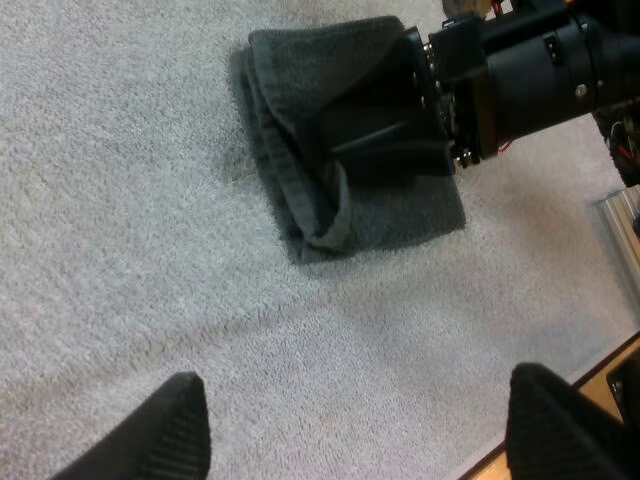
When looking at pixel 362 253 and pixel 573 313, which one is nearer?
pixel 362 253

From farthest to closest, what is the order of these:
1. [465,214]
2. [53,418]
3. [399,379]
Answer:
[465,214] > [399,379] > [53,418]

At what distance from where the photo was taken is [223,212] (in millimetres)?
328

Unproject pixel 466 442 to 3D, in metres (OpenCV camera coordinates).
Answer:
(0.083, 0.120, 0.385)

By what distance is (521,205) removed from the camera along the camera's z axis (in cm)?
49.2

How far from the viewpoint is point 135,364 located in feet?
0.911

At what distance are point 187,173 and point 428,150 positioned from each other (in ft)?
0.414

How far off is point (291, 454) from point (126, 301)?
11.3 cm

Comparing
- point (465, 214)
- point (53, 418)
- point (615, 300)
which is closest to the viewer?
point (53, 418)

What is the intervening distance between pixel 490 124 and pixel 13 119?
0.709 ft

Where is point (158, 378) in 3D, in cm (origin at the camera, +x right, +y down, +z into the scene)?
(-8.1, 5.9, 28.2)

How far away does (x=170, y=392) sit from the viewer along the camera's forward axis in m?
0.090

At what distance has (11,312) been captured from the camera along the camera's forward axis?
0.255m

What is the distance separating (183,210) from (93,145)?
5.2cm

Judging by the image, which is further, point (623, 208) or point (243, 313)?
point (623, 208)

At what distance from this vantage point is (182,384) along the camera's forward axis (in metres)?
0.093

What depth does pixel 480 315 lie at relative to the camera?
42.7 cm

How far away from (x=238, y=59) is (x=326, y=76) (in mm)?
55

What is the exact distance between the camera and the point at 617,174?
0.600 meters

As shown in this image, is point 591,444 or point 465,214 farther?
point 465,214

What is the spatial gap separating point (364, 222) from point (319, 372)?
0.300 ft

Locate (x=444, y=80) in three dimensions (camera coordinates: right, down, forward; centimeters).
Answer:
(4.8, -7.5, 26.8)

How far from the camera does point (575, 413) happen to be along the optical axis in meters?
0.082
